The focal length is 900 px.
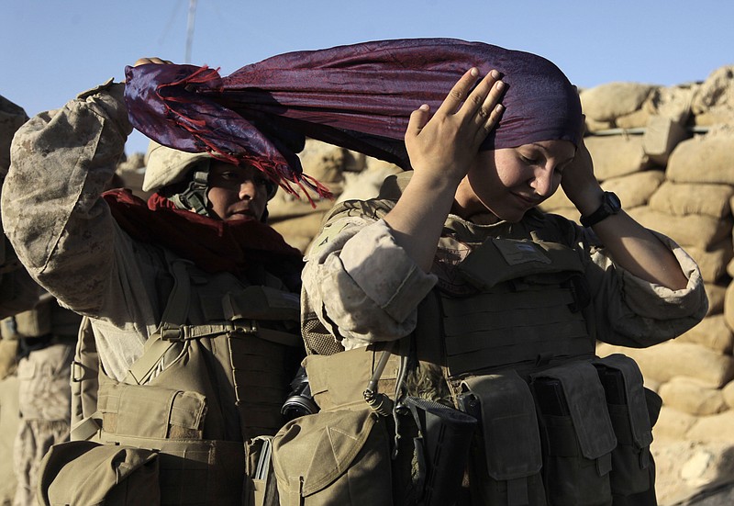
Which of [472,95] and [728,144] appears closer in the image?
[472,95]

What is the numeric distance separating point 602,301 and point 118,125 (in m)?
1.43

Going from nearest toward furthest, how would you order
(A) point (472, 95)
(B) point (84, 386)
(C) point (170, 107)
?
(A) point (472, 95), (C) point (170, 107), (B) point (84, 386)

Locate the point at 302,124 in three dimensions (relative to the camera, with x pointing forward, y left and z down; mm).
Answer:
(2305, 166, -330)

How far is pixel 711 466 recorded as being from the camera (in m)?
6.20

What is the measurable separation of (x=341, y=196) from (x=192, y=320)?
20.4 feet

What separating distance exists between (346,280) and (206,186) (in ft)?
5.14

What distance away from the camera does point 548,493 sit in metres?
2.19

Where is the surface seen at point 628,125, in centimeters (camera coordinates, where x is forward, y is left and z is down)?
(791, -230, -112)

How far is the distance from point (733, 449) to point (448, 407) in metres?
5.04

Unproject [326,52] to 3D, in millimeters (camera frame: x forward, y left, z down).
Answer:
(2242, 102, -499)

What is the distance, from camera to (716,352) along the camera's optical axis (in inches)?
284

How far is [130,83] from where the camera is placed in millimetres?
2539

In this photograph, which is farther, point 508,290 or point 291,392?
point 291,392

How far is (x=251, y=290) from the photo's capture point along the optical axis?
290 centimetres

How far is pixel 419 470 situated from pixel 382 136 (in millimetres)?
800

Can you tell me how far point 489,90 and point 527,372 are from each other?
71cm

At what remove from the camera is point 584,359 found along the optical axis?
2.38m

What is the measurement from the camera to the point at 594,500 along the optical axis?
7.16 ft

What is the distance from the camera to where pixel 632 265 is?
95.3 inches

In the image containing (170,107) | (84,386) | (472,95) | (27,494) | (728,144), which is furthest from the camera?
(728,144)

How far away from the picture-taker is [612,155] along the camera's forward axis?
7848 millimetres

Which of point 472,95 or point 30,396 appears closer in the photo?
point 472,95
